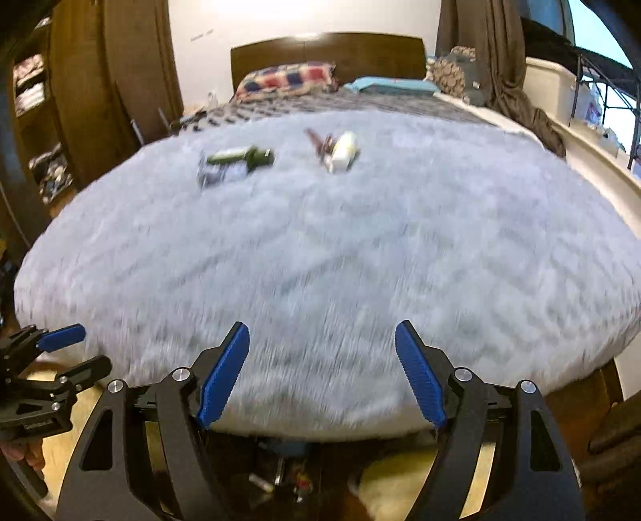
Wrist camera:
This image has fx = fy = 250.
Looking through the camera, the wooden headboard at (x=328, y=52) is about 1293 mm away.
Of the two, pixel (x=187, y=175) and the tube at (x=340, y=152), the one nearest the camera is the tube at (x=340, y=152).
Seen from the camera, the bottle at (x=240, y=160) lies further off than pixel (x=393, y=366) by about 191 mm.
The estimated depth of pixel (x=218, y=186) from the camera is 311 mm.
